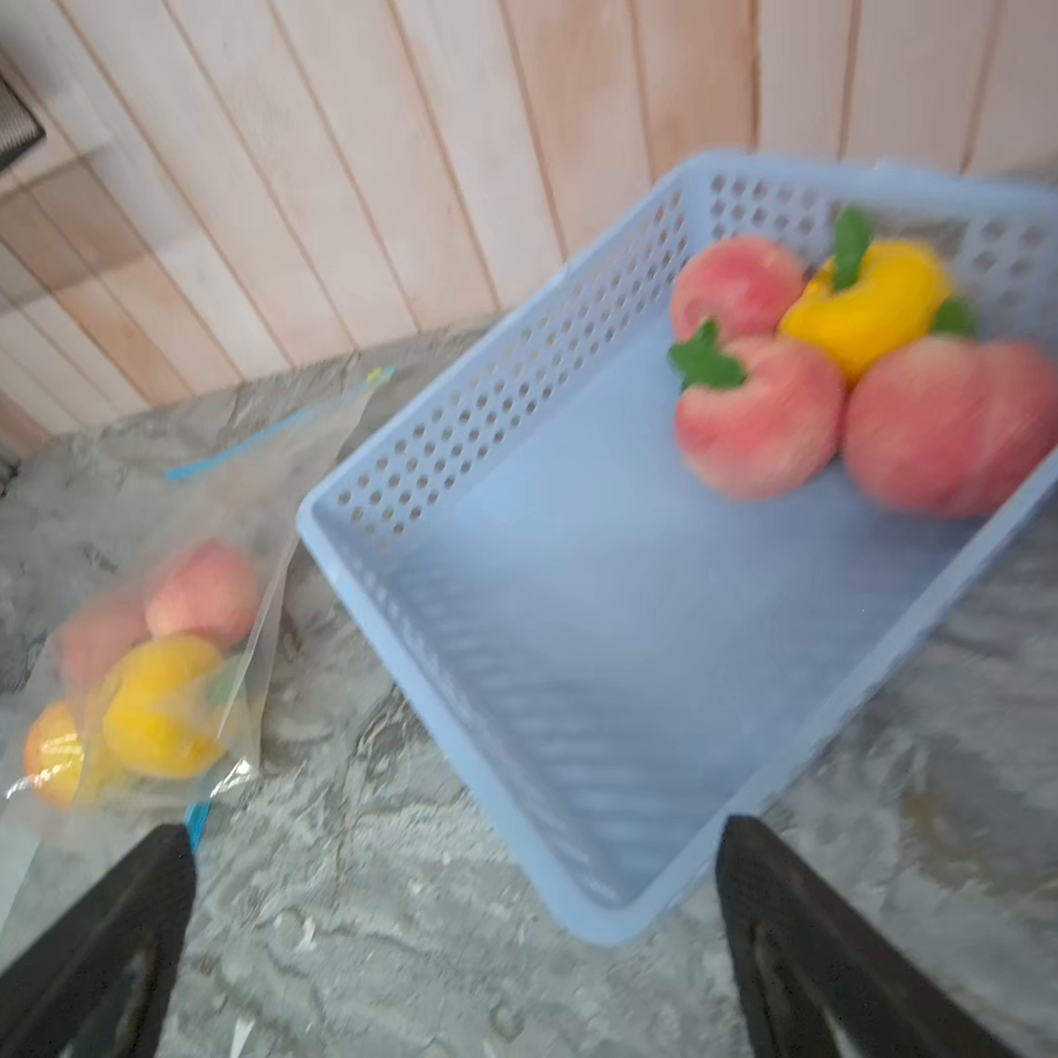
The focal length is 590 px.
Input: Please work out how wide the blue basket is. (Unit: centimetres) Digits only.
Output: 34.6
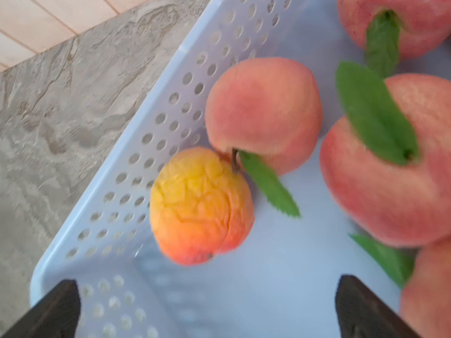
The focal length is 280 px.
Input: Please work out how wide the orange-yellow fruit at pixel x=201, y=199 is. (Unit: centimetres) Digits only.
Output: 6.3
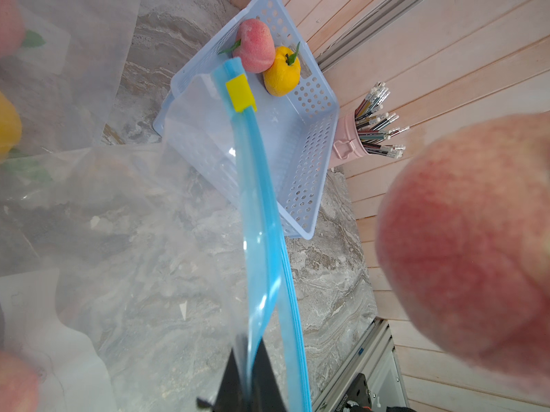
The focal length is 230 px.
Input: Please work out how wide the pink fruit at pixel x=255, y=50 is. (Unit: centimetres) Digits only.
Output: 5.8
